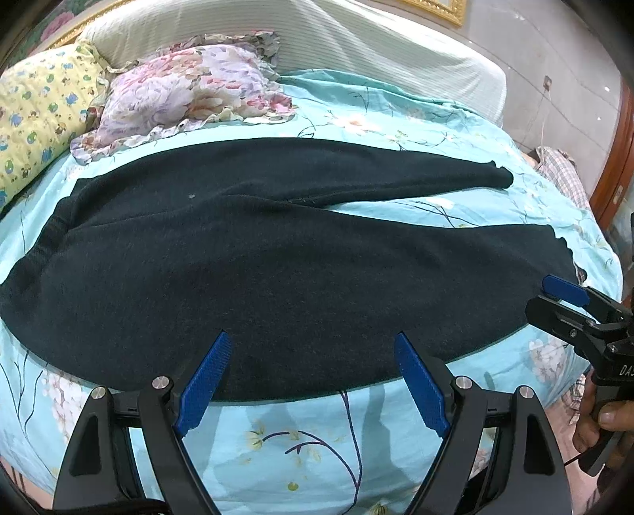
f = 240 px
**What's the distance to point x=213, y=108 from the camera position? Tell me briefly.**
About 37 centimeters from the camera.

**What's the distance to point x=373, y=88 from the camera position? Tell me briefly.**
About 48 centimeters from the camera.

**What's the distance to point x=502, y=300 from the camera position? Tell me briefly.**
About 17 centimeters from the camera.

